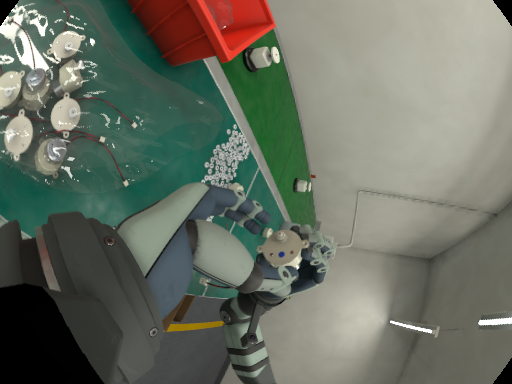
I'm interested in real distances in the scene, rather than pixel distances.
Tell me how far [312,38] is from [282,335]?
3145 mm

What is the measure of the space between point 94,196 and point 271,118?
540 mm

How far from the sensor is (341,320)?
1.95 m

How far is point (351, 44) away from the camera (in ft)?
1.66

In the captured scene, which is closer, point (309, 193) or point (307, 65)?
point (307, 65)

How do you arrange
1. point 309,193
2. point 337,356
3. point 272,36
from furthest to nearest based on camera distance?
point 337,356 → point 309,193 → point 272,36

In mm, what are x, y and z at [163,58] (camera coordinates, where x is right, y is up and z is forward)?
(-143, 207, 206)

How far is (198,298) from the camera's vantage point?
1.45 metres

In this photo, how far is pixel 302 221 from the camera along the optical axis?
1212 mm

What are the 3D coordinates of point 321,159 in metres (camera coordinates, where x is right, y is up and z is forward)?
(0.454, 0.225, 1.206)

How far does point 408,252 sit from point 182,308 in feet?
9.41

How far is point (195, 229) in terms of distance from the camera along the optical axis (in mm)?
78

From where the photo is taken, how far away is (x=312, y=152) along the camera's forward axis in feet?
3.88

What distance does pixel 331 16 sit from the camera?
1.425 ft

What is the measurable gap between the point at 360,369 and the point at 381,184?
2.60 meters

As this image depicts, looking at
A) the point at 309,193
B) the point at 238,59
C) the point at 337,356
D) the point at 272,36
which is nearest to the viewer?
the point at 238,59

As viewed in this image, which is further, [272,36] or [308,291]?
[308,291]

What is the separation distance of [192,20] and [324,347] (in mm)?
3079

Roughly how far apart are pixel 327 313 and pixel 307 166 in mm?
2230

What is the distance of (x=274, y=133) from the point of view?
610 mm

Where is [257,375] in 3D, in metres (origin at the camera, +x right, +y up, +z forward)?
(0.003, -0.355, 0.228)

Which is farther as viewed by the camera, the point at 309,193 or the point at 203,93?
the point at 309,193

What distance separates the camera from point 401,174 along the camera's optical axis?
97.0 cm
